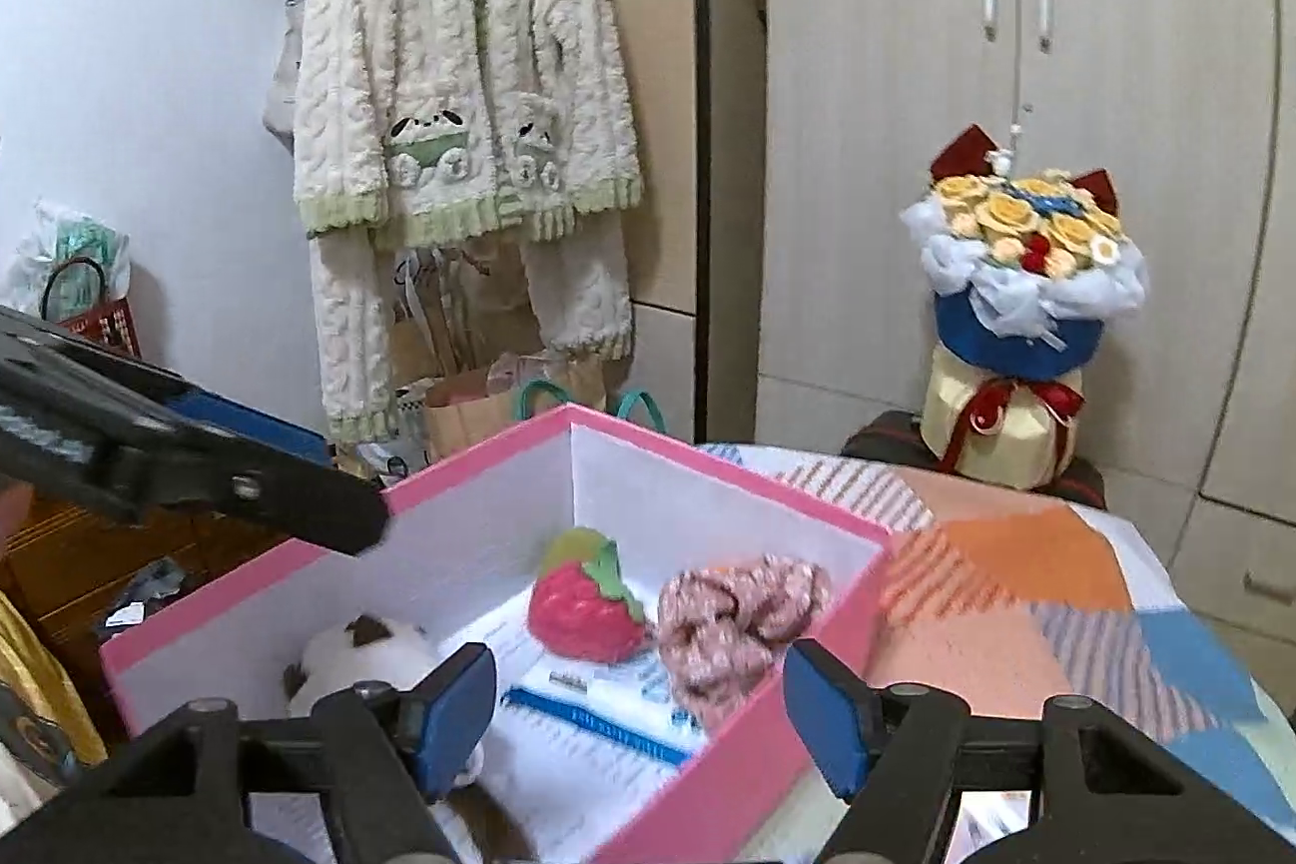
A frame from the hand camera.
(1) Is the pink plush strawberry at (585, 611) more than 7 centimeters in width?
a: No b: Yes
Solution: a
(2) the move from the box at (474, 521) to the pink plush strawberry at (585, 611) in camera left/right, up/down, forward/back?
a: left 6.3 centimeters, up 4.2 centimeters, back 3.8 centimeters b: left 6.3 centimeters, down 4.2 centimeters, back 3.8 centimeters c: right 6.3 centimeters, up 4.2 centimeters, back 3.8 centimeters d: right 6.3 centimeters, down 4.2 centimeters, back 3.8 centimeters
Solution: d
